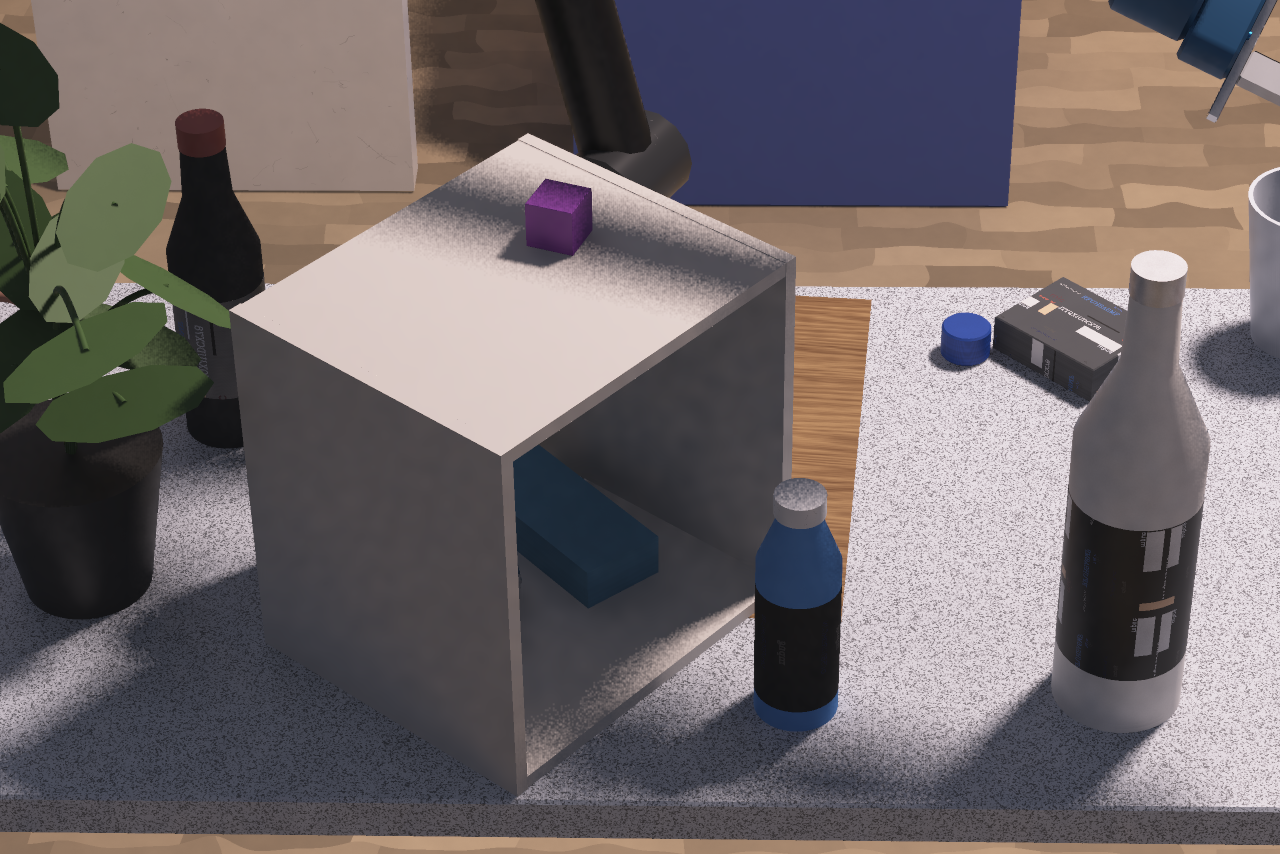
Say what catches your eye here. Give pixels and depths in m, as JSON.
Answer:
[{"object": "cylinder", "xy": [965, 339], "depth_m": 2.123}, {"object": "cube", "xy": [558, 217], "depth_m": 1.798}]

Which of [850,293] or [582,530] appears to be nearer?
[582,530]

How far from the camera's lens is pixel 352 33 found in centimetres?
362.9

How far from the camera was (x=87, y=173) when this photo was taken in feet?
5.52

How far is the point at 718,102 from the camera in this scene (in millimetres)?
3640

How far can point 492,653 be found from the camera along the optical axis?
1.75 m

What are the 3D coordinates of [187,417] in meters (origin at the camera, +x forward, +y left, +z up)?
(2.080, 0.297, 0.006)

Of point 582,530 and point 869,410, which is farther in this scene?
point 869,410

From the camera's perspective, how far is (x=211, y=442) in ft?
6.80

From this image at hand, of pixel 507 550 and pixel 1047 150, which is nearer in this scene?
pixel 507 550

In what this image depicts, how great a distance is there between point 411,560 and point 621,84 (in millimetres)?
378

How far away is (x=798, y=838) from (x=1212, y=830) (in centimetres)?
23.5

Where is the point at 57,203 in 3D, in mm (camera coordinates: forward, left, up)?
(3750, 689, 264)

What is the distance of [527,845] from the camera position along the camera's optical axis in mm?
2877

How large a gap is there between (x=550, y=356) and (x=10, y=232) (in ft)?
1.07

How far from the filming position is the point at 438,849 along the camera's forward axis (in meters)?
2.87

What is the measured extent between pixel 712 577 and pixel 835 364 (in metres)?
0.25

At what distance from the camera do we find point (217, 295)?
2.00 meters
